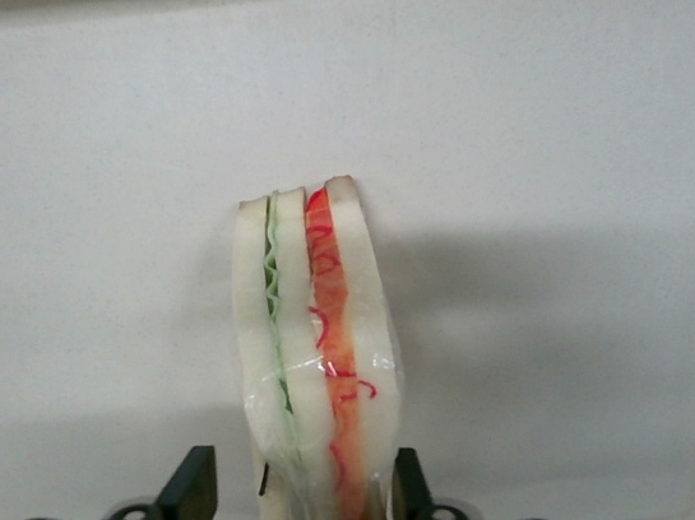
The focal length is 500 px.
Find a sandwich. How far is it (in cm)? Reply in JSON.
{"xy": [299, 479], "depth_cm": 13.7}
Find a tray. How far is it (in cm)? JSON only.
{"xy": [569, 189], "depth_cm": 19.5}
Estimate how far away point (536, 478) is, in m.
0.231
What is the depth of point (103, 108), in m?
0.184
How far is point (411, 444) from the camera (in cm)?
22.5
